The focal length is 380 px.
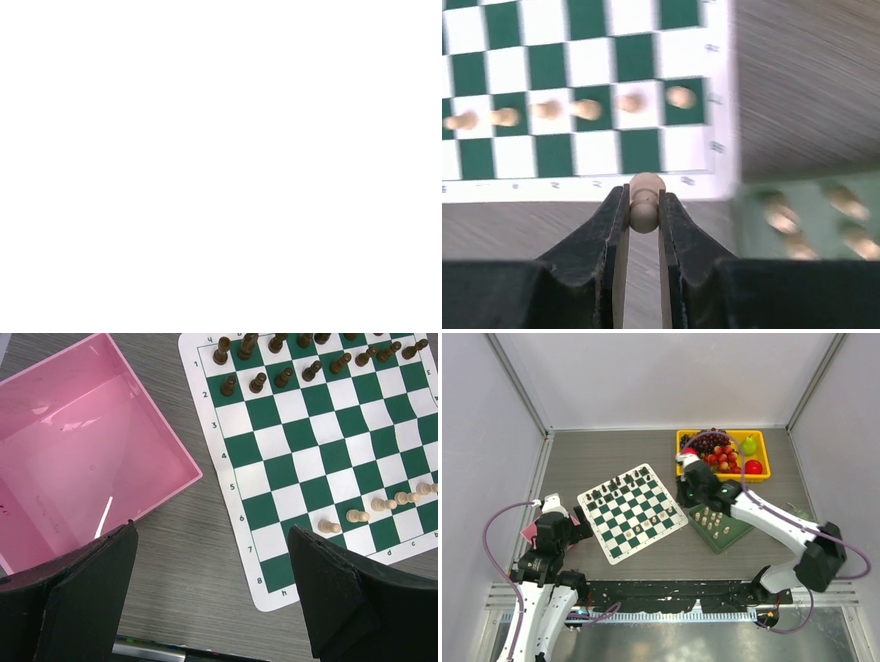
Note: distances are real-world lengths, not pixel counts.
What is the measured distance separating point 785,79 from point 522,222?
0.25 meters

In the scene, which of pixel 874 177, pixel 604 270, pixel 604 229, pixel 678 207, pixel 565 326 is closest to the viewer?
pixel 565 326

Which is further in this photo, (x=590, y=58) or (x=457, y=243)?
(x=457, y=243)

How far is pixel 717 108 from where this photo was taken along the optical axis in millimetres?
292

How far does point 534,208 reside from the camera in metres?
0.33

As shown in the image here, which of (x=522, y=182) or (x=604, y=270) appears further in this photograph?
(x=522, y=182)

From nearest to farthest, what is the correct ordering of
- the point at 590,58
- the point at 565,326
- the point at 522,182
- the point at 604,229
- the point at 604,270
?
the point at 565,326, the point at 604,270, the point at 604,229, the point at 590,58, the point at 522,182

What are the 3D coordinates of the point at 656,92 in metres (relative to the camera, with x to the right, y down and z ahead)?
(-0.004, -0.056, 0.297)

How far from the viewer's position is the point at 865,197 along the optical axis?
282 mm

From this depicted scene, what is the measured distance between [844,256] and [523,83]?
0.29 m

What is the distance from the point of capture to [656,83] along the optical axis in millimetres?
297

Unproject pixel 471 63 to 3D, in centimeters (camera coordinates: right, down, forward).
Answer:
(-16.2, -8.6, 32.0)

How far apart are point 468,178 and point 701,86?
0.719 feet

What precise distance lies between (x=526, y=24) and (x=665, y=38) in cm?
11.6

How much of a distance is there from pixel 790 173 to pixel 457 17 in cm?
30.3

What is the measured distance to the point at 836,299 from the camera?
33 mm

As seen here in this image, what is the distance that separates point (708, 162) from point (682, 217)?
0.622ft

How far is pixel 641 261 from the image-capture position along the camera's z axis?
1.048 ft

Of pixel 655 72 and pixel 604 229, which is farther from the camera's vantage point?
pixel 655 72

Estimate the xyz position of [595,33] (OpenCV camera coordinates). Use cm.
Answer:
(-5.2, -10.4, 29.9)

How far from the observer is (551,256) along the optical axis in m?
0.08

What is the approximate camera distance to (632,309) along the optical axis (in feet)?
1.07

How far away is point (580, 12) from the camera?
0.30 m
